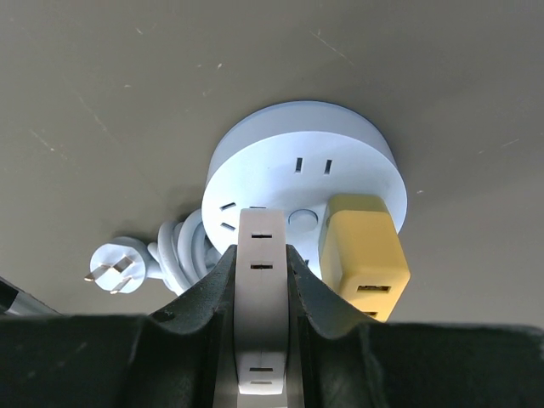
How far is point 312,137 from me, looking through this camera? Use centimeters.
13.5
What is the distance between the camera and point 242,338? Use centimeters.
10.1
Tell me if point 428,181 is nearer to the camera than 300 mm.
Yep
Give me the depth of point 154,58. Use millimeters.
144
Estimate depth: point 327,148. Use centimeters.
13.8
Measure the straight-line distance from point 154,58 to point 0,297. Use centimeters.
28.3
